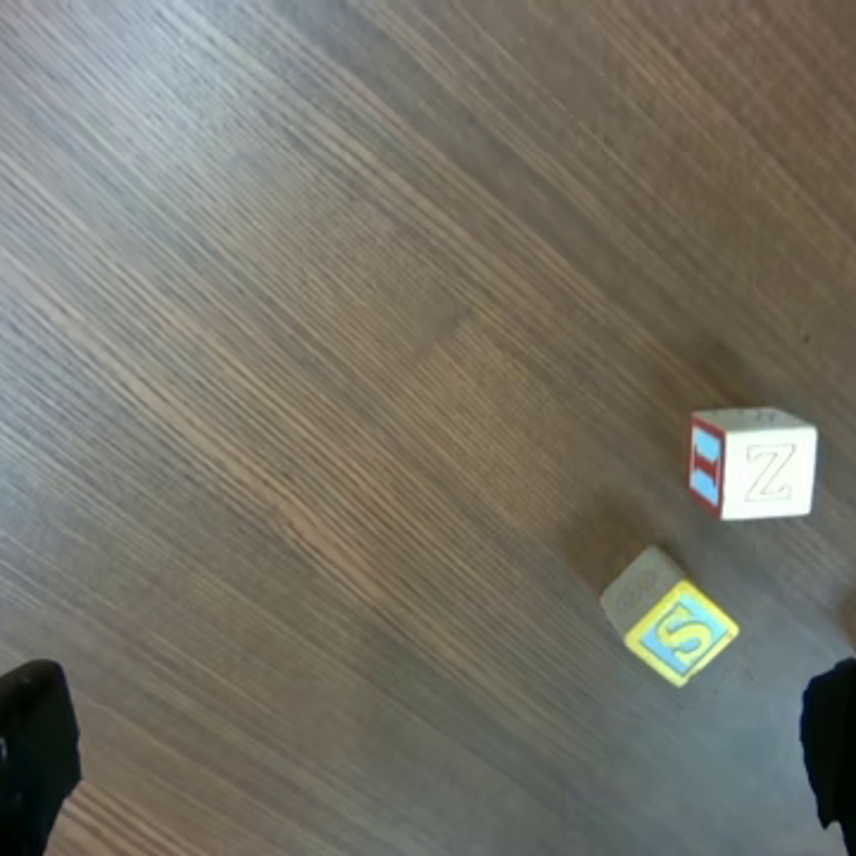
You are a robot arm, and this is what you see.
Q: Suppose a half-photo thumbnail must include the yellow cube located at (676, 628). Which half, left or right, should it show?
A: Right.
Q: Does hugging the right side of the frame give less or more clearance from the yellow cube located at (676, 628) than hugging the left side?
A: Less.
Q: If this image were split down the middle into two tiles, which tile would lack the pale wooden cube located at (750, 441), left or right?
A: Left.
